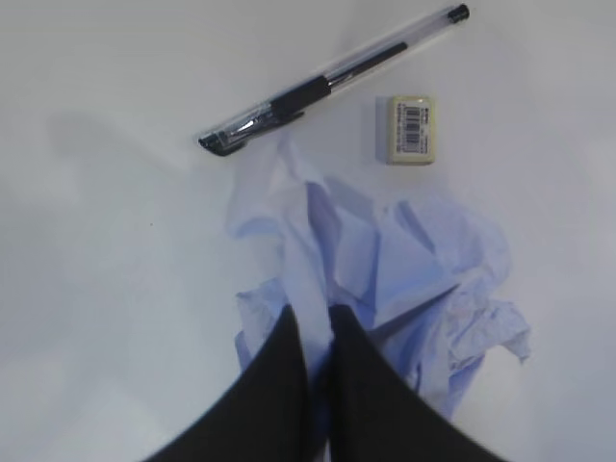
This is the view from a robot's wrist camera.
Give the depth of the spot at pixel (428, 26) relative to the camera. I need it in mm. About 247 millimetres from the camera.
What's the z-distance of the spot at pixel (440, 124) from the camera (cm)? Close to 25 centimetres.
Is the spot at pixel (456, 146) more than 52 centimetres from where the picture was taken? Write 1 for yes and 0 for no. 0
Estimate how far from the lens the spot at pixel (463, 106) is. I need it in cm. Approximately 25 centimetres.
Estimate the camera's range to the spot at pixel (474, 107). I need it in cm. I'd estimate 25 centimetres.
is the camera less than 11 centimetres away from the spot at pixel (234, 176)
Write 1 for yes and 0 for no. 0
